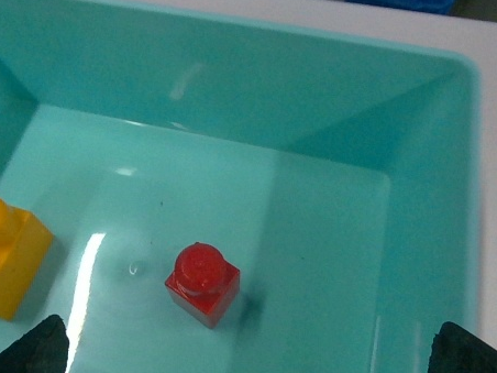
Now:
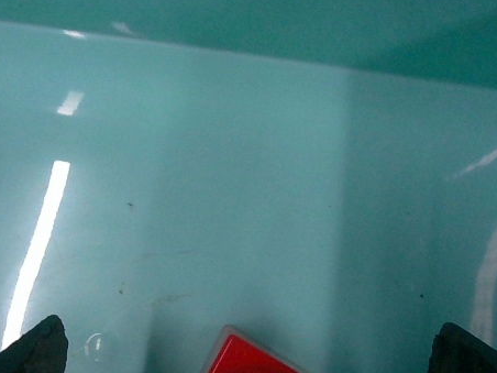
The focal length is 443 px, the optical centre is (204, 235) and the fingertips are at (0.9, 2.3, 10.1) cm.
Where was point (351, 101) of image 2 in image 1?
[279, 166]
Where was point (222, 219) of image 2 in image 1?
[206, 215]
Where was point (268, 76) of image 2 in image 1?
[241, 152]
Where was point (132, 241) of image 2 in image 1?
[160, 220]
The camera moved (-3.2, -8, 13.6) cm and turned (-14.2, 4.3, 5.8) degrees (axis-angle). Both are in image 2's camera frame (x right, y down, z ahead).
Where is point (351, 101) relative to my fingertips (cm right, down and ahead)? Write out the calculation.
Match in image 1: (279, 166)
Lens distortion: small
Without the rotation = (279, 166) rotated by (14.2, -4.3, -5.8) degrees = (236, 42)
Disparity in x = 236 - 351 = -115 px
Pixels from centre = 236 - 204 = 32 px
Depth = (focal length * move right - pixels from centre * move ahead) / disparity = (443 * (-3.2) - 32 * 13.6) / (-115) = (-1417.6 - 435.2) / (-115) = -1852.8 / (-115) = 16.1 cm
Right of the camera = (x - centre x) * depth / focal length = (351 - 204) * 16.1 / 443 = 5.3 cm
Down from the camera = (y - centre y) * depth / focal length = (101 - 235) * 16.1 / 443 = -4.9 cm
From the fingertips = (right, down, depth) - fingertips = (5.3, -4.9, 16.1) - (0.9, 2.3, 10.1) = (4.4, -7.2, 6.0) cm
Between the fingers? no
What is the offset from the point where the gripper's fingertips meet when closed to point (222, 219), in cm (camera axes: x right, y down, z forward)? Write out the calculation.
Match in image 1: (206, 215)
Lens distortion: small
Without the rotation = (206, 215) rotated by (14.2, -4.3, -5.8) degrees = (164, 103)
Disparity in y = 103 - 219 = -116 px
Pixels from centre = 103 - 235 = -132 px
Depth = (focal length * move down - pixels from centre * move ahead) / disparity = (443 * (-8) - (-132) * 13.6) / (-116) = (-3544 - (-1795.2)) / (-116) = -1748.8 / (-116) = 15.1 cm
Right of the camera = (x - centre x) * depth / focal length = (222 - 204) * 15.1 / 443 = 0.6 cm
Down from the camera = (y - centre y) * depth / focal length = (219 - 235) * 15.1 / 443 = -0.5 cm
From the fingertips = (right, down, depth) - fingertips = (0.6, -0.5, 15.1) - (0.9, 2.3, 10.1) = (-0.3, -2.8, 5.0) cm
Between the fingers? no
